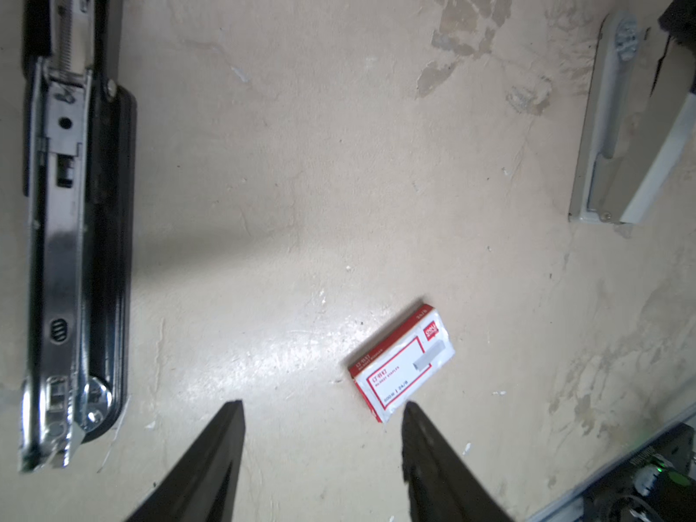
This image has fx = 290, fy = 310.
Query: Guess how far the spot at pixel (100,368) is from the lens. Report lengths in millimetres.
Result: Roughly 125 millimetres from the viewpoint.
Query: Quick one: the spot at pixel (445,166) nearer the lens than the black stapler at (72,270)?
Result: No
Query: Does the camera see the spot at pixel (603,408) from a shorter distance than the spot at pixel (603,23)?
Result: No
